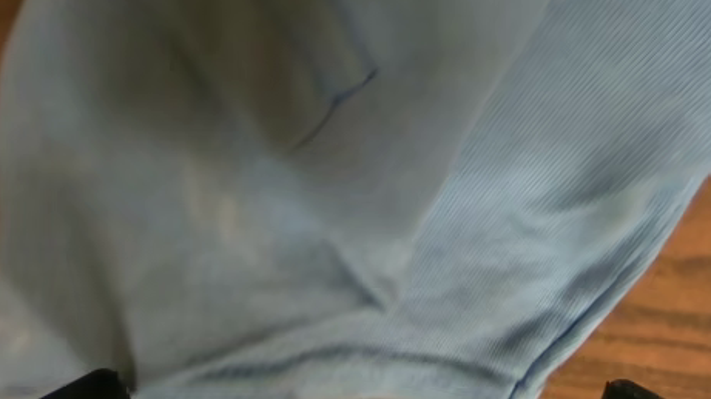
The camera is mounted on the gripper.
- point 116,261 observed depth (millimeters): 108
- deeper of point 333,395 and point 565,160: point 333,395
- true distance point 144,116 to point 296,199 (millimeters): 32
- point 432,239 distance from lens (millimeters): 107
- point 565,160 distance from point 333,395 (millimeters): 80
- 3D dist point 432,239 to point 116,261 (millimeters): 68
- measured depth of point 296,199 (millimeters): 102
